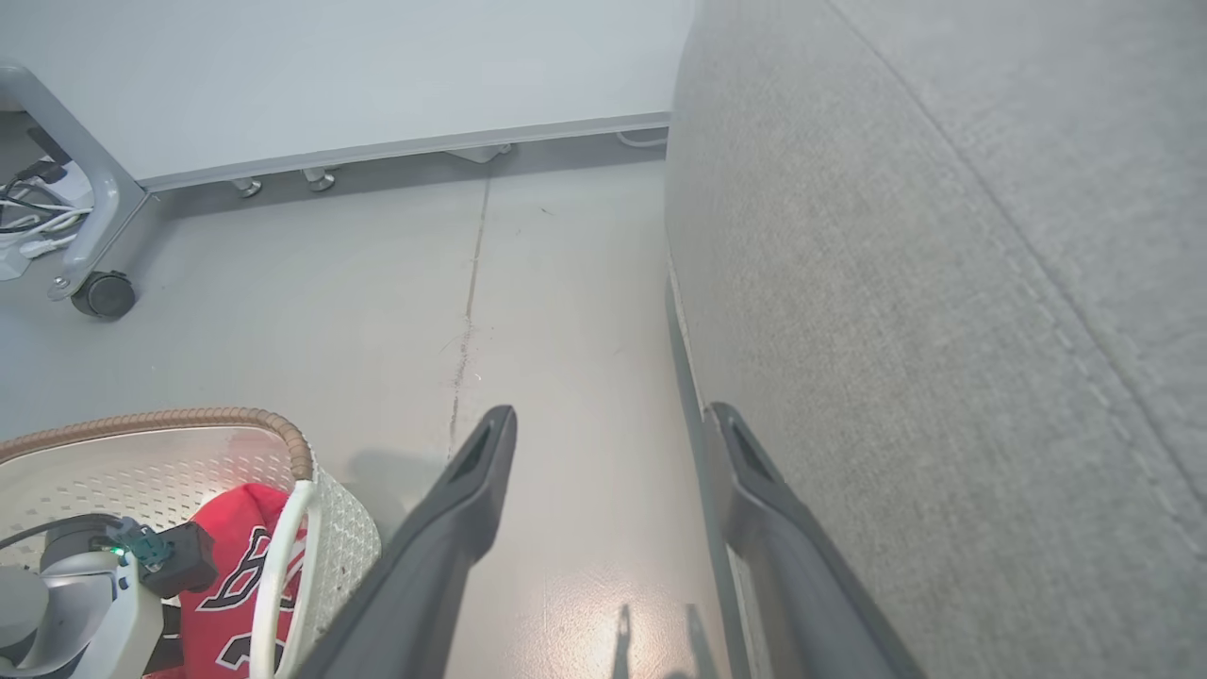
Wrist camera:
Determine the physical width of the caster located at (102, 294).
6.0cm
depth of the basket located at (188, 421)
29.5cm
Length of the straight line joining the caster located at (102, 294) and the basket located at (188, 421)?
42.9cm
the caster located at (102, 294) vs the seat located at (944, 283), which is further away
the caster
